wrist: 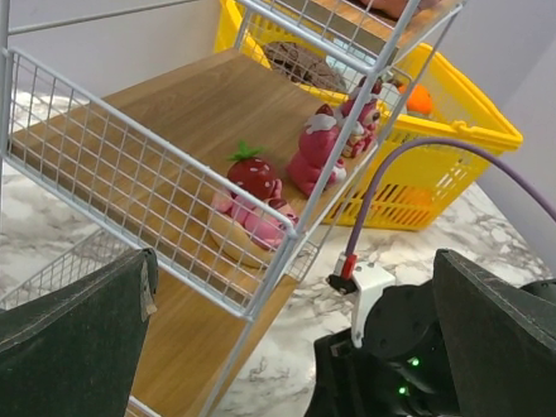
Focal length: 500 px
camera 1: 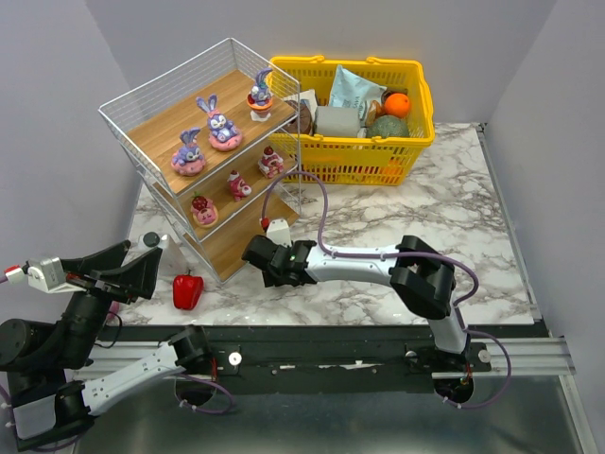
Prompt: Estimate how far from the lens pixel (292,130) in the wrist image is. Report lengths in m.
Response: roughly 0.460 m

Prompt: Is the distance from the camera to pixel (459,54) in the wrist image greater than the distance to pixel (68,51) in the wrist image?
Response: yes

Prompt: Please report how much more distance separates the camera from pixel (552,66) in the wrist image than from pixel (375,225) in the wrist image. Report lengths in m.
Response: roughly 0.201 m

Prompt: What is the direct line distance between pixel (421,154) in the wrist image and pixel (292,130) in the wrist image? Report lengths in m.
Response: roughly 0.317 m

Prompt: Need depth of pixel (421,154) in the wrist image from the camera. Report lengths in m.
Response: roughly 0.709 m

